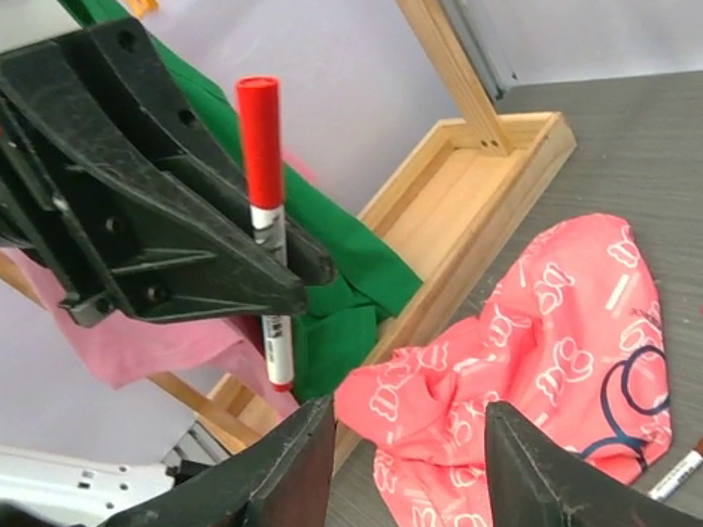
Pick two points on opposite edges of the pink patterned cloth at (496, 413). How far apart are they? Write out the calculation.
Real span ~ 30.0 cm
Edges: (378, 489), (660, 310)
Apparent span = sqrt((660 - 378)**2 + (489 - 310)**2) = 334 px
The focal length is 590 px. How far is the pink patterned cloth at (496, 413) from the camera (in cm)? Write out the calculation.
Distance = focal length * real span / apparent span = 590 * 30.0 / 334 = 53.0 cm
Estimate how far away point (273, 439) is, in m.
0.112
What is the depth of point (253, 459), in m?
0.101
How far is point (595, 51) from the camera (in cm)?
82.5
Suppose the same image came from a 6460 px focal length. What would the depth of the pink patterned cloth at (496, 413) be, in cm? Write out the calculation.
Distance = focal length * real span / apparent span = 6460 * 30.0 / 334 = 580.2 cm
